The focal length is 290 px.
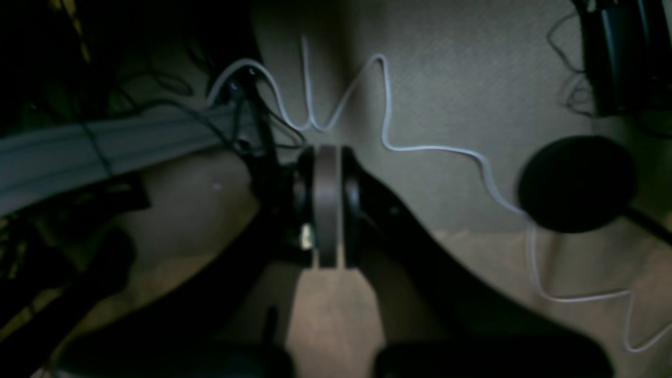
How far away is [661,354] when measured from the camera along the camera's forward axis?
28.3cm

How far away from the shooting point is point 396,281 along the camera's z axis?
0.070m

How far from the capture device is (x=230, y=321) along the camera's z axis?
4.9 centimetres
